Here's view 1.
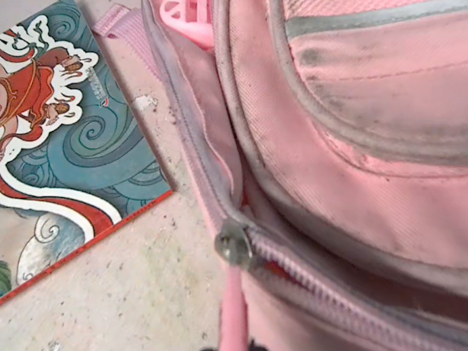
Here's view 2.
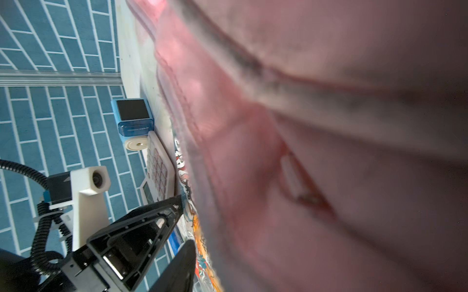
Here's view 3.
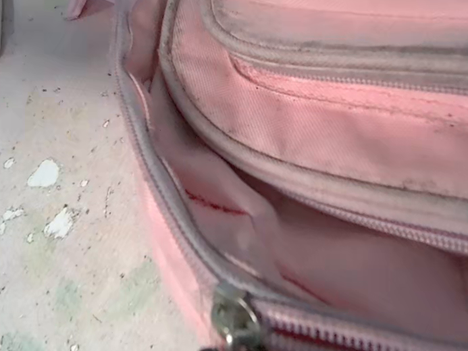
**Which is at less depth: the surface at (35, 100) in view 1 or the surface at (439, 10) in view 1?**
The surface at (439, 10) in view 1.

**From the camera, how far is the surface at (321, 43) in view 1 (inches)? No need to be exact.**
Roughly 7 in.

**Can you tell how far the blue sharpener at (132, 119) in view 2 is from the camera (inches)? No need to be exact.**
Roughly 12 in.

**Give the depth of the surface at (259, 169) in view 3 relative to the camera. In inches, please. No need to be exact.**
Roughly 6 in.

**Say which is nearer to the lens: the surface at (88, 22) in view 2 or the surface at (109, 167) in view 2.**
The surface at (88, 22) in view 2.

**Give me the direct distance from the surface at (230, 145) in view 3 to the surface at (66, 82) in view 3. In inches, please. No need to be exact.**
Roughly 8 in.

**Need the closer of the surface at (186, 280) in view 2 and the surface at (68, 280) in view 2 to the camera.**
The surface at (186, 280) in view 2.

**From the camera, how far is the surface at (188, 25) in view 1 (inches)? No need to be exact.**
Roughly 8 in.

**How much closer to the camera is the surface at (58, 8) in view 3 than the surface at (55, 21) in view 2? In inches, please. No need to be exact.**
3 in.

